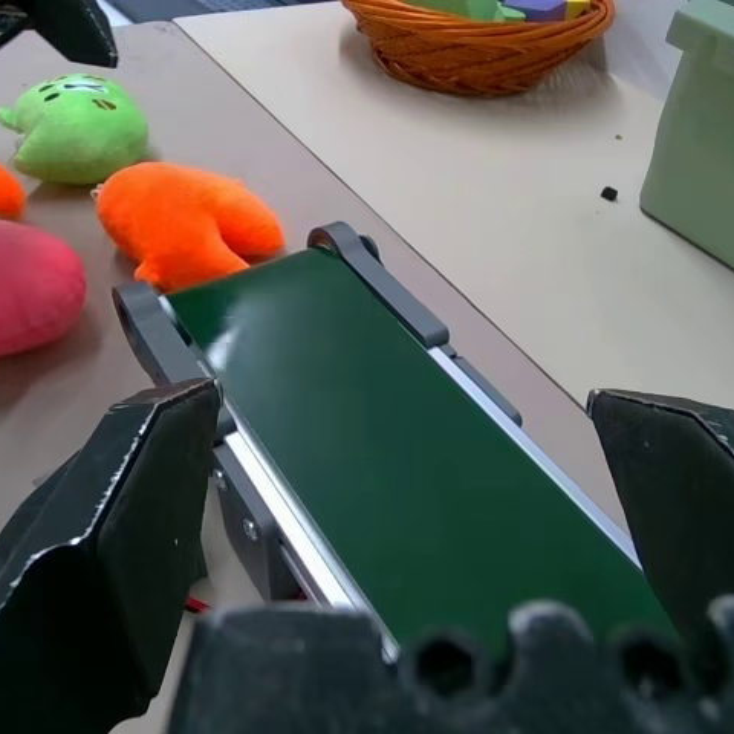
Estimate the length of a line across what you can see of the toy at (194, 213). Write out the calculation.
True size ≈ 8.3 cm
Edges: (117, 245), (249, 192)
Apparent size = sqrt((249 - 117)^2 + (245 - 192)^2) = 142 px
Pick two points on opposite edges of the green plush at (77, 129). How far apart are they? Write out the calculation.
True size ≈ 8.6 cm
Edges: (17, 151), (138, 107)
Apparent size = sqrt((138 - 17)^2 + (151 - 107)^2) = 129 px
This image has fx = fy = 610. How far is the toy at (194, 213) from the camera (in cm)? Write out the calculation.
Depth = focal length * true size / apparent size = 610 * 8.3 / 142 = 35.7 cm
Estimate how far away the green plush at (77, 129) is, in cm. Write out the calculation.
Depth = focal length * true size / apparent size = 610 * 8.6 / 129 = 40.7 cm
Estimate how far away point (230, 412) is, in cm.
22.3
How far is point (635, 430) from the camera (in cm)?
8.9
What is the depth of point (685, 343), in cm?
37.9
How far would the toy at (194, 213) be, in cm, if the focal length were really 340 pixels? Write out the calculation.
Depth = focal length * true size / apparent size = 340 * 8.3 / 142 = 19.9 cm
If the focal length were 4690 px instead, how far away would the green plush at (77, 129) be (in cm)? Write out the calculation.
Depth = focal length * true size / apparent size = 4690 * 8.6 / 129 = 312.7 cm
